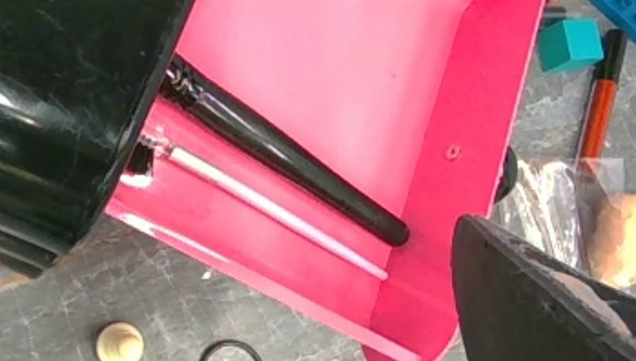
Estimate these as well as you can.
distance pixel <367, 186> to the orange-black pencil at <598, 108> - 243 mm.
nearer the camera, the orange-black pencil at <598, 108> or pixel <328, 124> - Pixel <328, 124>.
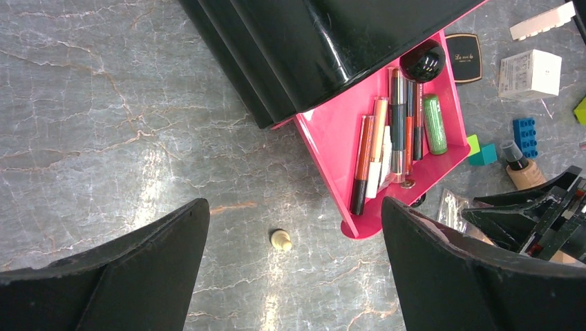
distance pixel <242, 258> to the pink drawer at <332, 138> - 164 mm.
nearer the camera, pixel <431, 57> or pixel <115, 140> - Pixel <431, 57>.
